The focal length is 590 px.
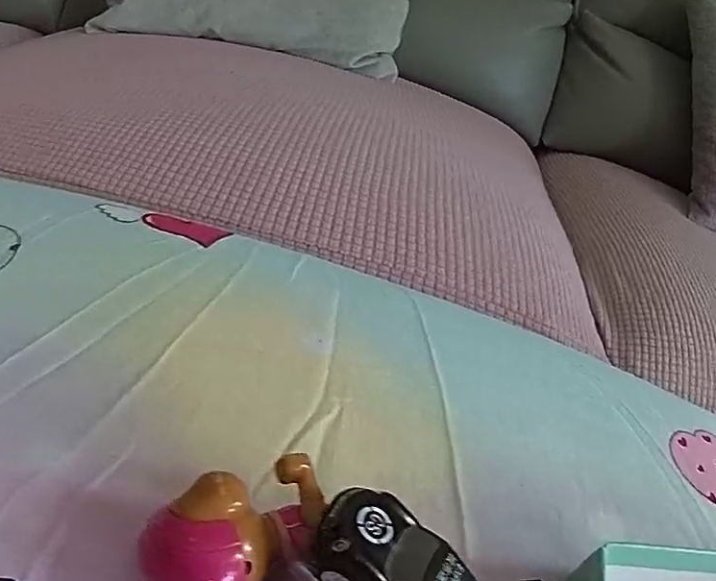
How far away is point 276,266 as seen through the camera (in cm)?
32.4

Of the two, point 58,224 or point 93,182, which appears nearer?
point 58,224

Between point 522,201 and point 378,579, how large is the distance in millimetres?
455

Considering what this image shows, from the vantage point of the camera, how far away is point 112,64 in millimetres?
566

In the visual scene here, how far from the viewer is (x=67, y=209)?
323mm

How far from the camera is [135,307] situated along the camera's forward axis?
0.862 ft

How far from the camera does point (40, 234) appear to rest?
292 millimetres

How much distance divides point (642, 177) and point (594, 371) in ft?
1.921

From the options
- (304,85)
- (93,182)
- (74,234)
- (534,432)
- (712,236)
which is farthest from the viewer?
(712,236)

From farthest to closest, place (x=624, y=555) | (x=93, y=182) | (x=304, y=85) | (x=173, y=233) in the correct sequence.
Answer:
(x=304, y=85) > (x=93, y=182) > (x=173, y=233) > (x=624, y=555)

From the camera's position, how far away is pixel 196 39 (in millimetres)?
683

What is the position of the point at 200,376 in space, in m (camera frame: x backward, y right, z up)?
(-0.239, -0.066, -0.036)

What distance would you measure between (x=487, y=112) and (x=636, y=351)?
514 millimetres

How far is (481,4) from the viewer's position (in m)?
0.809

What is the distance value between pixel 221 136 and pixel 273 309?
227mm

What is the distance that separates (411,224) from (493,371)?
157mm

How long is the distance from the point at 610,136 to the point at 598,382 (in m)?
0.630

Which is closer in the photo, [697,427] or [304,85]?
[697,427]

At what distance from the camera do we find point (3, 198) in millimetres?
318

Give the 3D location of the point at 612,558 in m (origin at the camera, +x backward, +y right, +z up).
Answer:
(-0.193, 0.100, -0.094)

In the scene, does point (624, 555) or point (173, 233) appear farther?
point (173, 233)

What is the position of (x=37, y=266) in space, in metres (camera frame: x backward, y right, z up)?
(-0.270, -0.160, 0.018)

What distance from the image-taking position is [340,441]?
232 millimetres
